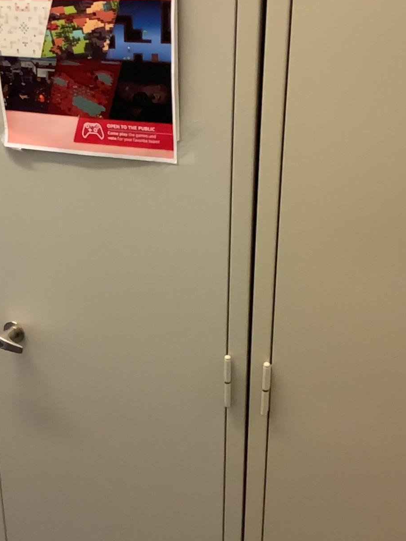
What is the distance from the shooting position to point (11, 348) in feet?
4.23

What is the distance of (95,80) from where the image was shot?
102 centimetres

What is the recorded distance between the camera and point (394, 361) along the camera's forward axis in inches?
40.7

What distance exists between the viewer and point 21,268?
1215 mm

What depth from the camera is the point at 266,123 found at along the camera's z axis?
0.96m

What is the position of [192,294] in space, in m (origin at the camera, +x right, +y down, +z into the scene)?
(-0.02, 0.04, 1.11)

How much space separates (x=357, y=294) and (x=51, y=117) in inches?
20.6

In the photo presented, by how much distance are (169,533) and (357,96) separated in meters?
0.85

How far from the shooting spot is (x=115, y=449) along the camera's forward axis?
1295 mm

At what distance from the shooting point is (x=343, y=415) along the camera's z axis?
109cm

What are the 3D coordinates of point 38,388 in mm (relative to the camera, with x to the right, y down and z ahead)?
(-302, 217, 1307)

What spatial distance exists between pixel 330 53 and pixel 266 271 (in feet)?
1.05

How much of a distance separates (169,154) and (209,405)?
0.42 metres

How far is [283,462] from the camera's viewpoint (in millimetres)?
1166

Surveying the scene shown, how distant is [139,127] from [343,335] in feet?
1.38

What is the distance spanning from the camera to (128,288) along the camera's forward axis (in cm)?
115

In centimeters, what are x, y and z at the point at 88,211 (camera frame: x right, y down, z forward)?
(-18, -9, 112)
